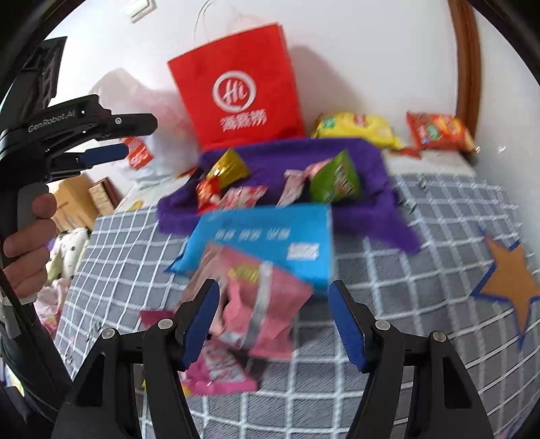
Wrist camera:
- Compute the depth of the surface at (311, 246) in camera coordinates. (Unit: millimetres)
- About 183 millimetres.
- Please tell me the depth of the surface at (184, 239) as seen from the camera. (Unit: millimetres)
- It's roughly 307 millimetres from the lens.
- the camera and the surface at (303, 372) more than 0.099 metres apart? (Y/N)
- Y
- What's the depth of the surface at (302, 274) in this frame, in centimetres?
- I'd say 17.0 centimetres.
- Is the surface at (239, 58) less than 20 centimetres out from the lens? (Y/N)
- N
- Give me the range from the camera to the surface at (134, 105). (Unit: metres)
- Estimated at 0.304 metres.
